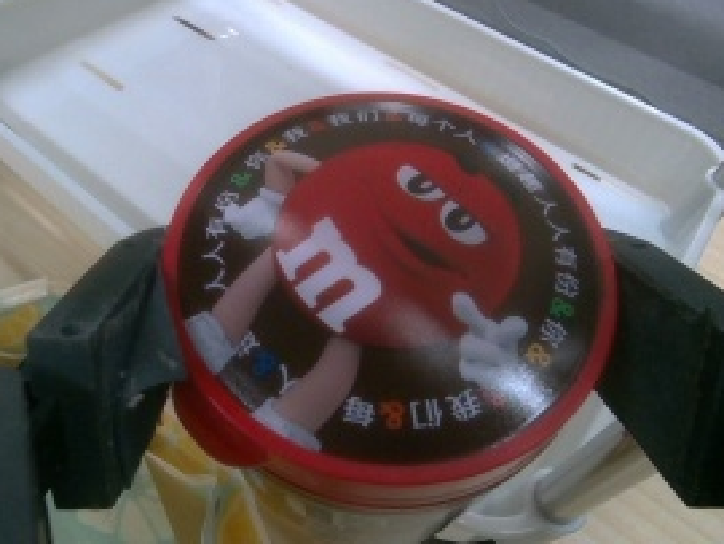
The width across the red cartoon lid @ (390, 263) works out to 60 millimetres.
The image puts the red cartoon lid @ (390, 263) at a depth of 81 millimetres.
